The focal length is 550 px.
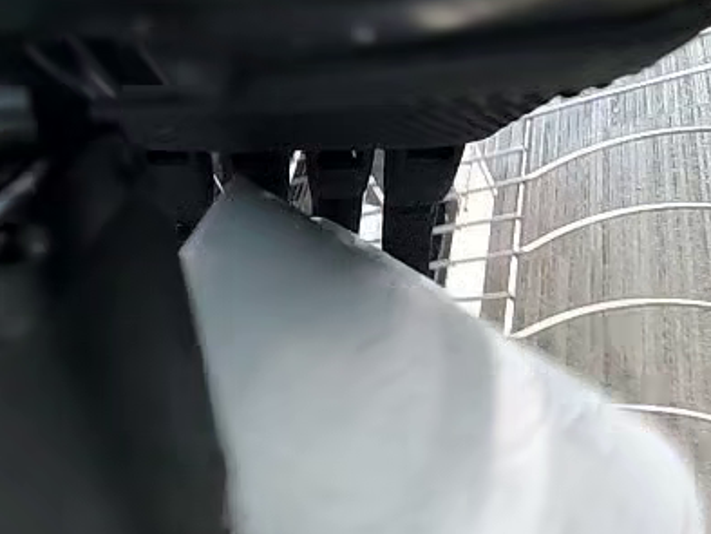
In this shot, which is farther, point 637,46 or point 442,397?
point 442,397

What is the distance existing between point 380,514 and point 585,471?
40 mm

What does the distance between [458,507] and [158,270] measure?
61 millimetres

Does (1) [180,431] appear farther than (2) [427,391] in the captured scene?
No

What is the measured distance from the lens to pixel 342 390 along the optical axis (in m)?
0.084

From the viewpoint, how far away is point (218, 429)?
7.3 centimetres

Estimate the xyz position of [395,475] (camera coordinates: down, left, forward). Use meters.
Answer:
(0.032, -0.006, 0.084)

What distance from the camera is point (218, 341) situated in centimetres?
7.9

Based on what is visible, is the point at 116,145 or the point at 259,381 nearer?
the point at 116,145

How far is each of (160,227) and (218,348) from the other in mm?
25

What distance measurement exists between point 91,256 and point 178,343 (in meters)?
0.016

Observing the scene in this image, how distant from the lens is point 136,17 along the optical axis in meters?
0.046

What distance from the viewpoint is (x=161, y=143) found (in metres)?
0.067

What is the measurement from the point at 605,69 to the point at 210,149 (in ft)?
0.149

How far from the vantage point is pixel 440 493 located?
0.282 feet

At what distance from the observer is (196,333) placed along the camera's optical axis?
0.225 ft

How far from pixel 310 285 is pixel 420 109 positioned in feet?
0.108

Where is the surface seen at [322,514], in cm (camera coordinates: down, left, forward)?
(3.7, 0.5, 8.0)

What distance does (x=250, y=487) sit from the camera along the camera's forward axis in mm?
78

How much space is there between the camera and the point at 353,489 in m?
0.082

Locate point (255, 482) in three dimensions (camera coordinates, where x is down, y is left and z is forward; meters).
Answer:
(0.032, 0.015, 0.078)
